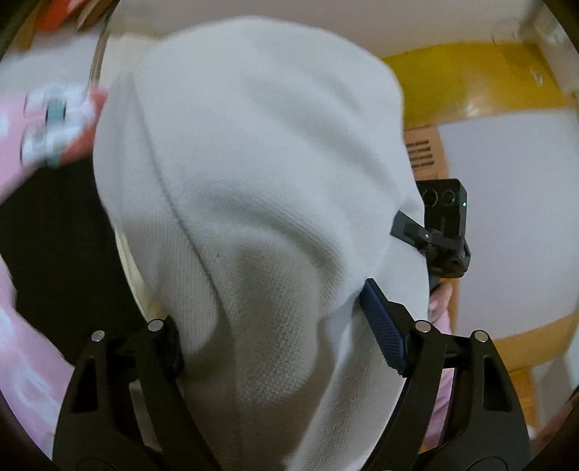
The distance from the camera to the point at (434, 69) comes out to 1.04 meters.
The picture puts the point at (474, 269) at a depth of 1.24 meters.
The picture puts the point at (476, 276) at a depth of 1.24 meters.
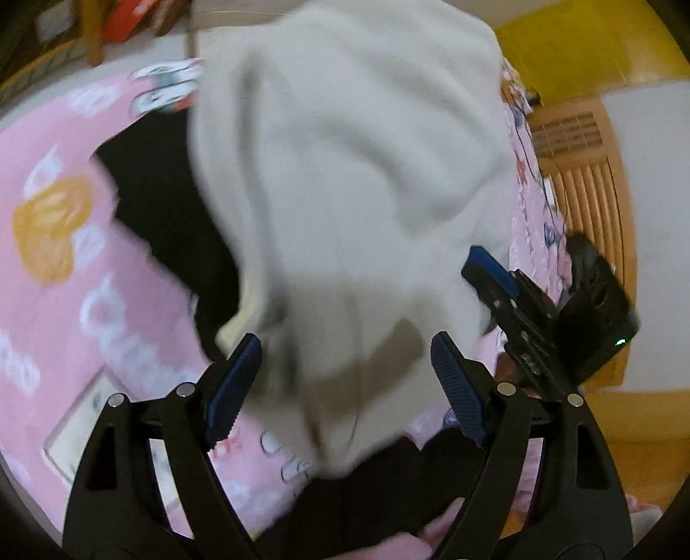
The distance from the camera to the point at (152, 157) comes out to 0.18 meters.
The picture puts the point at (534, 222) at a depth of 0.90 meters.
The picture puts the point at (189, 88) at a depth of 0.23 meters.
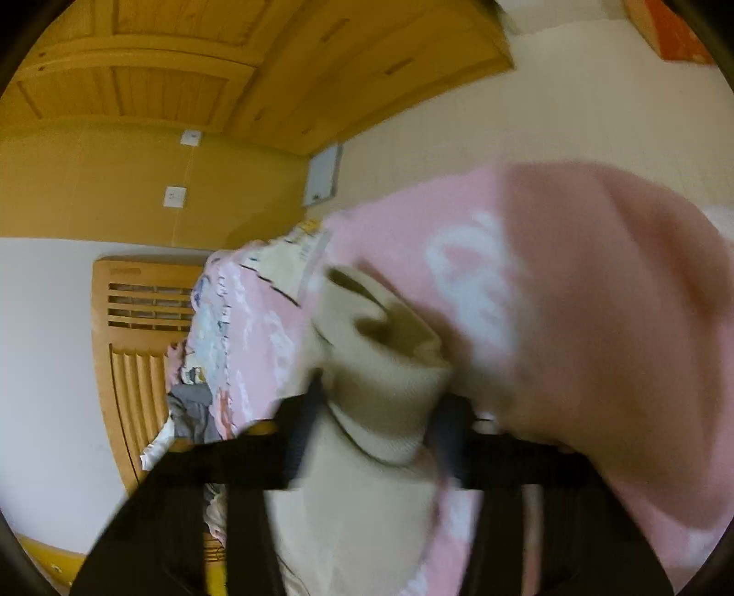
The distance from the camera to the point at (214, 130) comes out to 0.86 meters.
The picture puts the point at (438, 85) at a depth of 0.61 meters.
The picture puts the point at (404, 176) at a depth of 0.77 meters.
